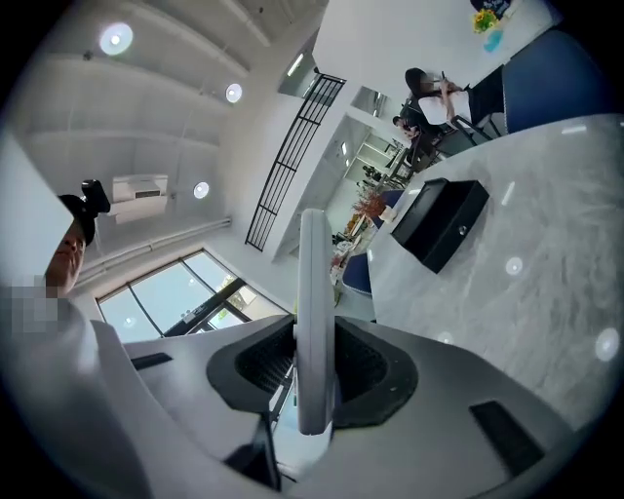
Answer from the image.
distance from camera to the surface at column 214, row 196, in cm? 470.3 centimeters
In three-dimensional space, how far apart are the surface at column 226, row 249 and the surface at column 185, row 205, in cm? 203.5 centimeters
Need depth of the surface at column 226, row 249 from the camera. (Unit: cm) 438.9 centimeters
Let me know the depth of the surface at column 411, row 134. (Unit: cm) 198.8 centimeters
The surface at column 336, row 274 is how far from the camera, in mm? 5702 millimeters
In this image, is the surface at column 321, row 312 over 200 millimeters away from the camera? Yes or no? No
